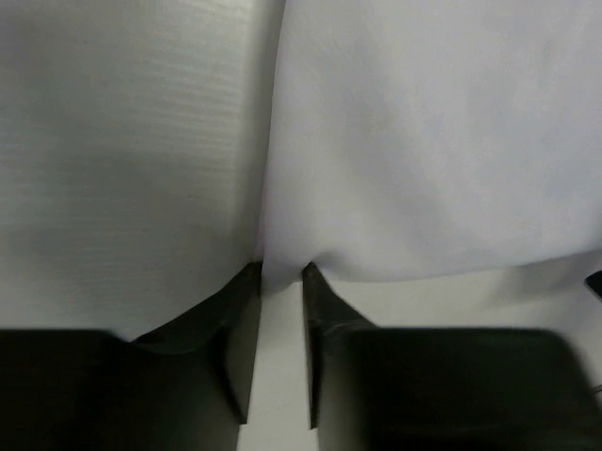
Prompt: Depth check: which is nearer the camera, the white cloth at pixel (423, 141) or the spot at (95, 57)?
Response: The spot at (95, 57)

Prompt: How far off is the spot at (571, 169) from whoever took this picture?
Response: 196 mm

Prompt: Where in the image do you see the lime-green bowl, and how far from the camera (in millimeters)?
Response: No lime-green bowl visible

